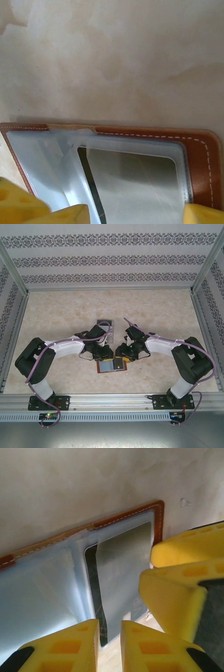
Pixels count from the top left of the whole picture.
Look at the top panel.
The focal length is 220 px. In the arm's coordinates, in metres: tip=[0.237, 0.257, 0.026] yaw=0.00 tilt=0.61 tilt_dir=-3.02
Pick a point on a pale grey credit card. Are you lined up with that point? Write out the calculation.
Pale grey credit card: pixel (135, 185)
Where the gripper would land if it went straight down: (152, 195)
Offset right in the picture ~ -0.010 m
Offset up in the picture ~ 0.001 m
Picture right, in the arm's axes = (cos(yaw), sin(yaw)) = (cos(0.00), sin(0.00)) = (1.000, 0.000)
Picture up, in the arm's axes = (-sin(yaw), cos(yaw)) = (0.000, 1.000)
Move = offset right * picture right + offset up * picture up = -0.010 * (1.000, 0.000) + 0.001 * (0.000, 1.000) = (-0.010, 0.001) m
Goal = tip + move = (0.237, 0.257) + (-0.010, 0.001) = (0.227, 0.258) m
Length of the move = sqrt((-0.010)**2 + 0.001**2) = 0.010 m
Lined up (within 0.02 m)? 0.010 < 0.02, so yes
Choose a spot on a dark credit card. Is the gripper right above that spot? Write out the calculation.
Dark credit card: pixel (95, 196)
Where the gripper would land if it went straight down: (152, 195)
Offset right in the picture ~ -0.039 m
Offset up in the picture ~ -0.022 m
Picture right, in the arm's axes = (cos(yaw), sin(yaw)) = (cos(0.00), sin(0.00)) = (1.000, 0.000)
Picture up, in the arm's axes = (-sin(yaw), cos(yaw)) = (0.000, 1.000)
Move = offset right * picture right + offset up * picture up = -0.039 * (1.000, 0.000) + (-0.022) * (0.000, 1.000) = (-0.039, -0.022) m
Goal = tip + move = (0.237, 0.257) + (-0.039, -0.022) = (0.198, 0.235) m
Length of the move = sqrt((-0.039)**2 + (-0.022)**2) = 0.045 m
Lined up (within 0.02 m)? 0.045 >= 0.02, so no
